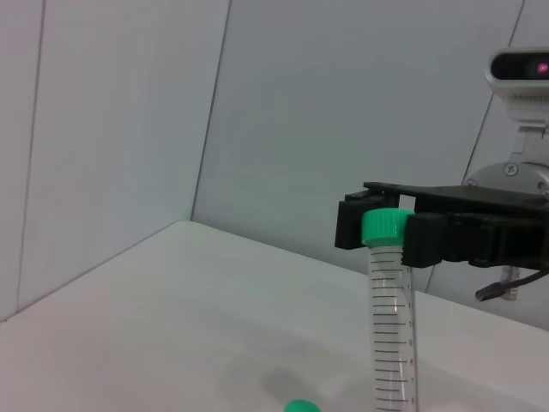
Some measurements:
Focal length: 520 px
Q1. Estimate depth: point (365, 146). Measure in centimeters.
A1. That's 76.1 cm.

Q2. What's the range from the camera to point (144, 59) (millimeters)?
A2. Looks like 563 mm.

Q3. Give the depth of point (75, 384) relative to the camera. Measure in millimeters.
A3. I'd estimate 425 mm.

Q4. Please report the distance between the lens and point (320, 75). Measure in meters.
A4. I'd estimate 0.753 m.

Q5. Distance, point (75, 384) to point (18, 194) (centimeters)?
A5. Around 16.4 cm.

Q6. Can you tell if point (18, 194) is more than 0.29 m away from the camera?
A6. Yep

